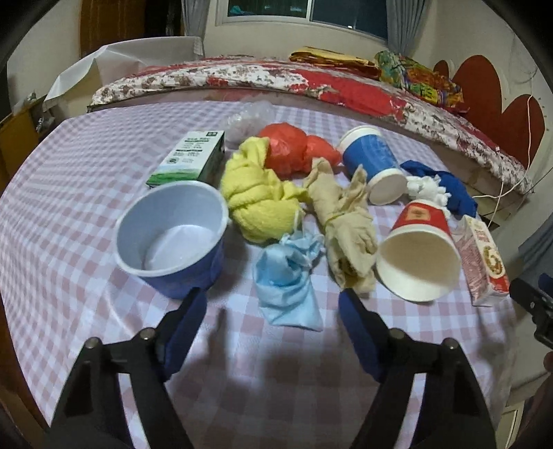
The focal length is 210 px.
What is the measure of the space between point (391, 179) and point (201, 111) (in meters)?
0.419

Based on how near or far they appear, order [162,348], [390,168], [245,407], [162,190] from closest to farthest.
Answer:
1. [162,348]
2. [245,407]
3. [162,190]
4. [390,168]

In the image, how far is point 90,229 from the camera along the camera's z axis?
0.574 ft

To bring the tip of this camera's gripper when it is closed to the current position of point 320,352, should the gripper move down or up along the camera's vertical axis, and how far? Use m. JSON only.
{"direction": "down", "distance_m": 0.045}

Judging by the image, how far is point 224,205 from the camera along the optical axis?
14.0 cm

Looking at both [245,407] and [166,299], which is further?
[166,299]

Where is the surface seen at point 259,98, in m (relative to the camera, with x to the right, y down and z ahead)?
(-0.029, -0.358, 0.468)

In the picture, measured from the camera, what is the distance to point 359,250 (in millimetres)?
135

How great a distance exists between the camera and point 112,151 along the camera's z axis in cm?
29.2

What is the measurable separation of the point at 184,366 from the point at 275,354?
6.3 centimetres

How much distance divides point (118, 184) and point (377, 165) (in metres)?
0.320

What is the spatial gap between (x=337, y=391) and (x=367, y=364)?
63 mm

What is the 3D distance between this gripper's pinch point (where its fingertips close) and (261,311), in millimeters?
23

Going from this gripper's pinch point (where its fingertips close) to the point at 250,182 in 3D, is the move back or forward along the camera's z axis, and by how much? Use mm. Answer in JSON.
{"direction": "forward", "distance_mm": 25}

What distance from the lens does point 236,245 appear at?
0.593 ft

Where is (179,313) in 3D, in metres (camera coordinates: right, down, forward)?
(-0.041, 0.035, 0.086)

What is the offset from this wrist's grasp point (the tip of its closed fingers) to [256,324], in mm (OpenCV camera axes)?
(-9, 27, 7)

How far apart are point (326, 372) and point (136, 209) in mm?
181

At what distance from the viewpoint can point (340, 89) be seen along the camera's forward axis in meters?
0.434

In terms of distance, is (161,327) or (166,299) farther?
(166,299)

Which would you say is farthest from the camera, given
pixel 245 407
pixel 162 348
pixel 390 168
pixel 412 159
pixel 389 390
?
pixel 412 159

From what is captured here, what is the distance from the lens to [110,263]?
154 mm

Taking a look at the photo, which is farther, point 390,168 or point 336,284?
point 390,168

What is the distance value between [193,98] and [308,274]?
1.942 feet

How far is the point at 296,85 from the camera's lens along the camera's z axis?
0.437 m

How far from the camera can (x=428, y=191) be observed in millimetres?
207

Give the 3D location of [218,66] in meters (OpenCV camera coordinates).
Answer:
(-0.154, -0.505, 0.466)
